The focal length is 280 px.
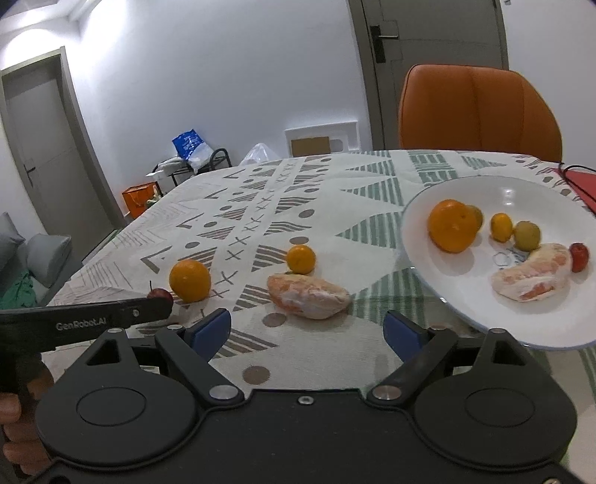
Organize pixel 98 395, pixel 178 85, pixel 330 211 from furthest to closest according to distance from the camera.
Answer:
pixel 178 85
pixel 330 211
pixel 98 395

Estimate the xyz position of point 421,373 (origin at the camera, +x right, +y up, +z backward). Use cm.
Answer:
(3.0, -3.3, -6.2)

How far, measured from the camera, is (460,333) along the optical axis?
0.152 meters

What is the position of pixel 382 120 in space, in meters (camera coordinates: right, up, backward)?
(0.438, 0.722, -1.448)

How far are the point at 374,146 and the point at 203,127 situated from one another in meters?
1.182

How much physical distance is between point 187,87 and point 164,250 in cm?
181.8

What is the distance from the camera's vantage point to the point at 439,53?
1.108 metres

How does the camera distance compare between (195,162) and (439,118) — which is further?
(195,162)

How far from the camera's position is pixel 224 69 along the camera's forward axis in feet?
4.825

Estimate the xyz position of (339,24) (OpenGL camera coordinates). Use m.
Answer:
(0.181, 1.222, -1.168)

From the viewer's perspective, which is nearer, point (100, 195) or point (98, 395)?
point (98, 395)

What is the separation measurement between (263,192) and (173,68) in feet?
6.078

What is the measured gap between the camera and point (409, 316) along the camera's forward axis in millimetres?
175

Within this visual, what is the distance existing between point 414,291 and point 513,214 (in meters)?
0.140

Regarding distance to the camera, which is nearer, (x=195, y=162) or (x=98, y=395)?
(x=98, y=395)

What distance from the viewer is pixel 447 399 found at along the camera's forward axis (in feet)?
0.163

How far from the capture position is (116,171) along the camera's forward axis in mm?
2186

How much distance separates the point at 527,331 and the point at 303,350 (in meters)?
0.149

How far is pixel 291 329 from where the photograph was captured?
0.189m

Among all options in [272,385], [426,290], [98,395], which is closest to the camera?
[98,395]

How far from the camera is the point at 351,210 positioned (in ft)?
0.945

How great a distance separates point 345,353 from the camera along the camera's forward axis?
163 millimetres

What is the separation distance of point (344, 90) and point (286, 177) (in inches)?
50.53
